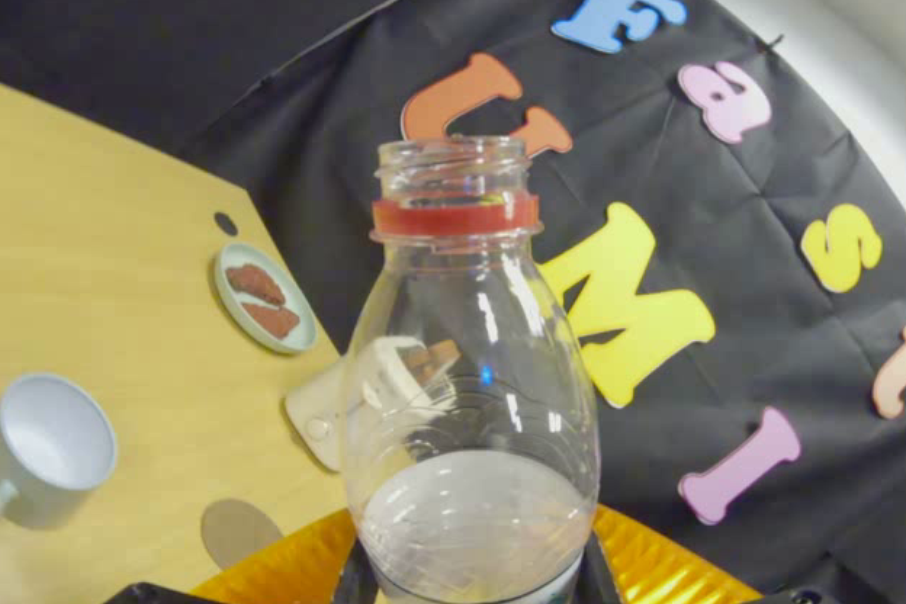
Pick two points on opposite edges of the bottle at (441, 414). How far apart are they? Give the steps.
True size ≈ 5.3 cm
Opposite edges: (347, 414), (596, 414)
Apparent size = 596 − 347 = 249 px
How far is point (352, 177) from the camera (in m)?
0.94
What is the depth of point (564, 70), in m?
0.96
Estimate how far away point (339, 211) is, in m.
0.93
